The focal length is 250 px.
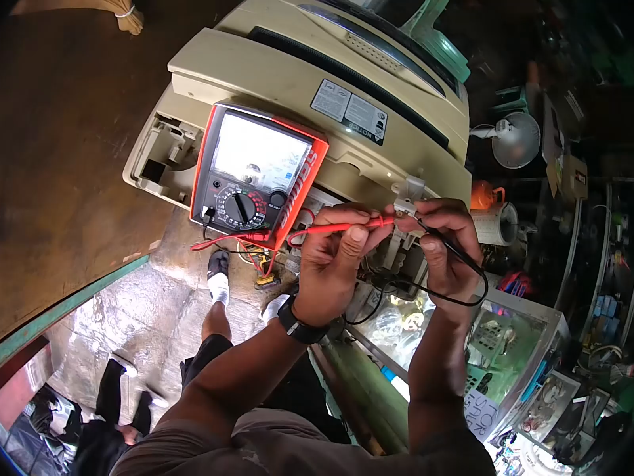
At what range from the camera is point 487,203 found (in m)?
1.243

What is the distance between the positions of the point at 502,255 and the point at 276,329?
1.878 meters

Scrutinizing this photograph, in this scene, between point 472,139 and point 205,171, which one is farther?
point 472,139

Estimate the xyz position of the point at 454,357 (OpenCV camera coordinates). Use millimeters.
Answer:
(207, 180, 291)

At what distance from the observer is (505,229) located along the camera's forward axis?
125.7 centimetres

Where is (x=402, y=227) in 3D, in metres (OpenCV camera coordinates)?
(0.093, -0.011, 0.255)

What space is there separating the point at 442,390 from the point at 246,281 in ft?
3.490

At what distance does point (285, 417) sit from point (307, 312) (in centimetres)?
29.3

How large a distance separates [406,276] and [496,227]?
1.268 metres

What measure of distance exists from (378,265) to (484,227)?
1391mm

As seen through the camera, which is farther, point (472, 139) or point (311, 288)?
point (472, 139)

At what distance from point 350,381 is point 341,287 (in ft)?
2.138

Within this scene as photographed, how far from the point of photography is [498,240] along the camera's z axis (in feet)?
4.021

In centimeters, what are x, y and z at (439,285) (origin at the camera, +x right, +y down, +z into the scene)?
(12.9, 5.0, 23.0)

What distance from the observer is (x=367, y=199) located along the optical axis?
1.079 feet

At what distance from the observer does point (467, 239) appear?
0.680ft

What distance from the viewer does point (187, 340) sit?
1.217 meters

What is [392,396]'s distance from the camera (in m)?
0.667

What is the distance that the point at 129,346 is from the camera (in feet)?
4.094

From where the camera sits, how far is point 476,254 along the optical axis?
20.7cm
